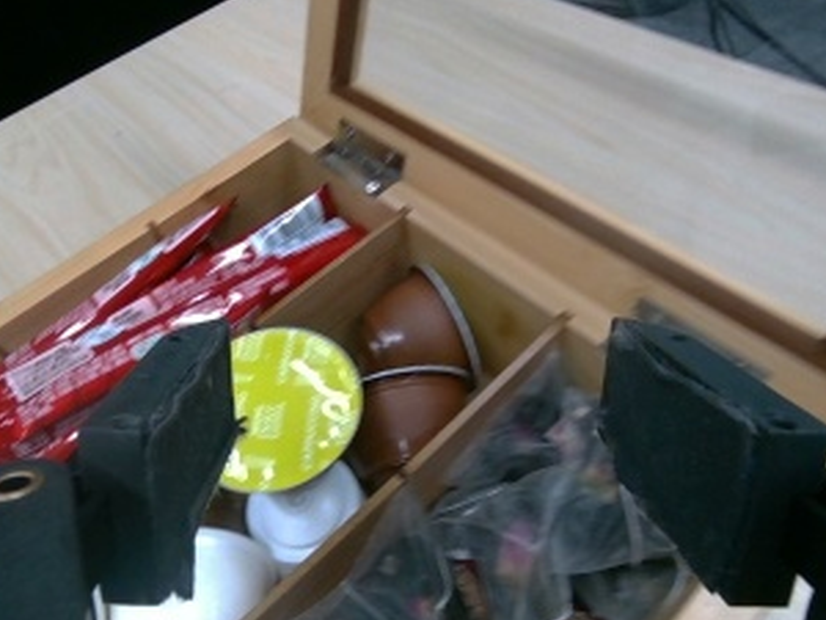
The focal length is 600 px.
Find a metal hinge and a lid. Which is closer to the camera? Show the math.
Metal hinge: pixel (356, 155), depth ≈ 23.9 cm
Lid: pixel (750, 172), depth ≈ 30.9 cm
Comparison: 23.9 < 30.9
Answer: metal hinge
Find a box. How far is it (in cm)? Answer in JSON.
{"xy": [549, 263], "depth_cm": 19.2}
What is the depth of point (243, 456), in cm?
16.7
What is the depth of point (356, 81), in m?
0.24
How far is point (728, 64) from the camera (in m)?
0.36
